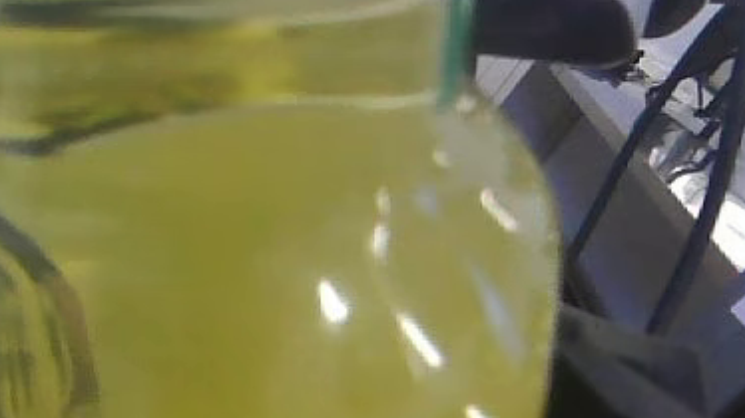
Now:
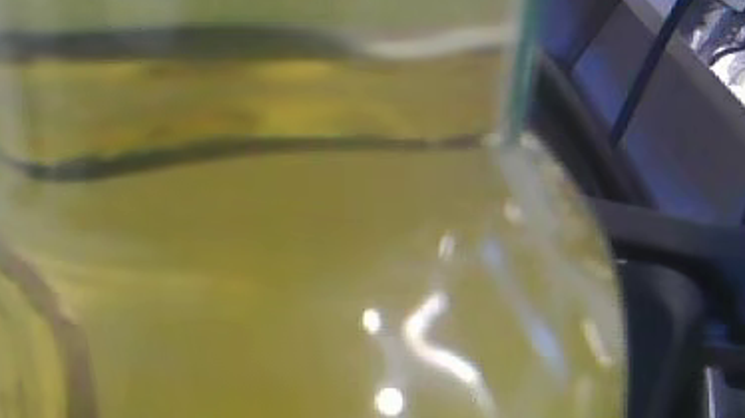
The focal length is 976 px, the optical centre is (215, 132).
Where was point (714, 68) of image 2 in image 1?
[671, 187]
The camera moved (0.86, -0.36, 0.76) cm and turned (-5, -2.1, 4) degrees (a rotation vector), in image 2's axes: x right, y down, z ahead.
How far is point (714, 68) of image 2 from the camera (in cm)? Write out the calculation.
In image 1: (671, 187)
Lens distortion: small
Without the rotation = (671, 187) rotated by (5, 2.1, -4) degrees = (715, 68)
Shift in x = 715 − 714 = 1 px, too small to triangulate
Estimated depth ≈ 173.0 cm
